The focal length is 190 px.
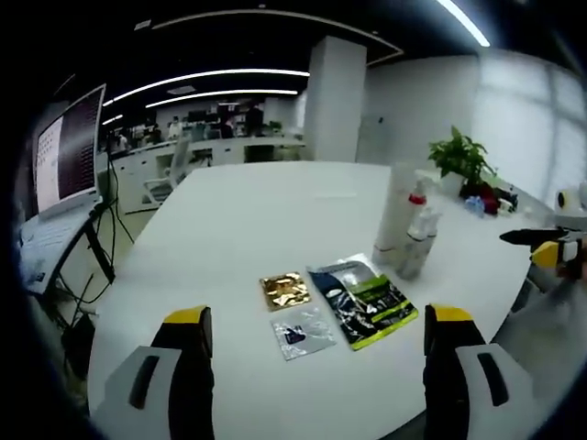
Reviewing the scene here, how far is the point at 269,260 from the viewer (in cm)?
32.7

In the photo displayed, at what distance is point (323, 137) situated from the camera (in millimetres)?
2585

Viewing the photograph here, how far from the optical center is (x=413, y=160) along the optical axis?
243.1 cm

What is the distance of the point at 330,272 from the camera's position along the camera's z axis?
0.307 metres

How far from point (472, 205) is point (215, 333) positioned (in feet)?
3.160

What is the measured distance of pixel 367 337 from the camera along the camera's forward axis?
8.06 inches

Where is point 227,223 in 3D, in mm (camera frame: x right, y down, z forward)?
(-199, -6, 427)

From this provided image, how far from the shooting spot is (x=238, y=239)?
374 mm

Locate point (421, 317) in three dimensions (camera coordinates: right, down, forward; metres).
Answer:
(0.161, 0.135, 0.229)

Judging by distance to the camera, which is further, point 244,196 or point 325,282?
point 244,196

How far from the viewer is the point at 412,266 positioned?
11.30 inches

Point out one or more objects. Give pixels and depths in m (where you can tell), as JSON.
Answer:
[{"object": "large white table", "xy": [248, 210], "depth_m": 0.493}, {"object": "gold sachet", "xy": [282, 290], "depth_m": 0.272}, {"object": "clear sachet", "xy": [302, 330]}, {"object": "tall white tube", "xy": [395, 213], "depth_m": 0.288}]

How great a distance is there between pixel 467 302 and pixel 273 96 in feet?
20.594

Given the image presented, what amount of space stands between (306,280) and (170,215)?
1.406 feet

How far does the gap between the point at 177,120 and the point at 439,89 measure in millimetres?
6011

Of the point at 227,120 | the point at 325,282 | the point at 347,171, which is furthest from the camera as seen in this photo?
the point at 227,120

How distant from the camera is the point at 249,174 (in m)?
0.801

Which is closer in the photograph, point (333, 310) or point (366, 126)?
point (333, 310)
